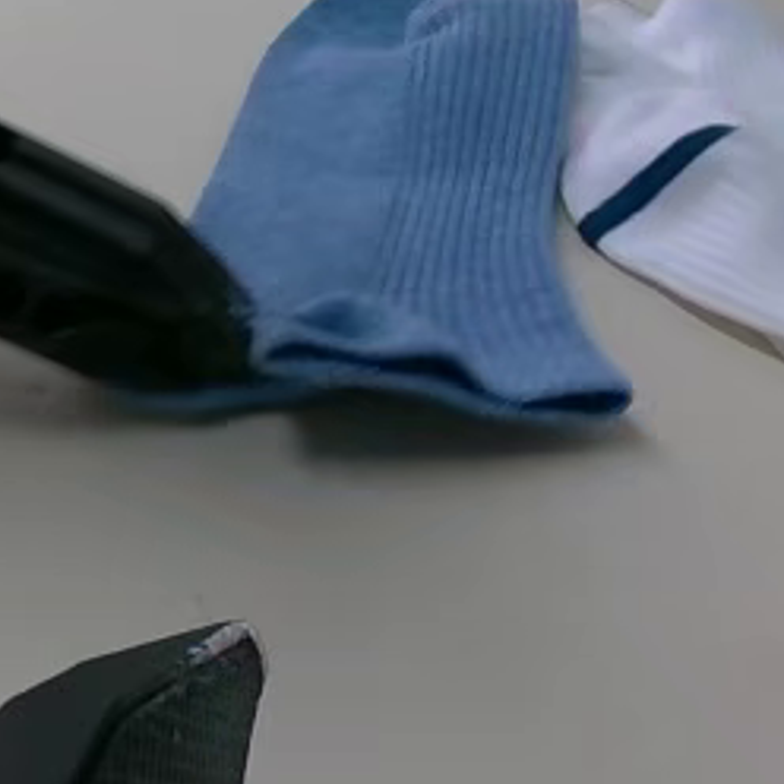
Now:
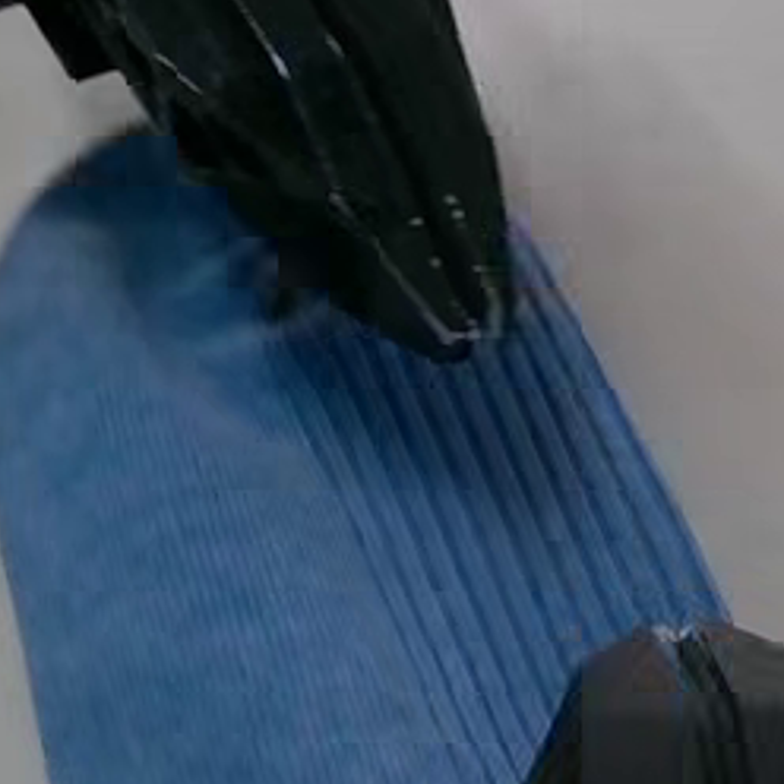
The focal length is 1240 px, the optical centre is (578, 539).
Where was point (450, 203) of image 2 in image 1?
moved
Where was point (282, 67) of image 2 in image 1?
moved
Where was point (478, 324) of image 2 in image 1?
moved
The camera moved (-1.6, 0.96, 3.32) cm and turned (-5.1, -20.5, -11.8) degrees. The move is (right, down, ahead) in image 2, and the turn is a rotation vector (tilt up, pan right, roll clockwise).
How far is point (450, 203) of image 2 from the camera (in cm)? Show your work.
In image 1: it moved, so can't triangulate
Depth by eye ≈ 12.0 cm
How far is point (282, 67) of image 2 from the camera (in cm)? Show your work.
In image 1: it moved, so can't triangulate
Depth by eye ≈ 11.9 cm
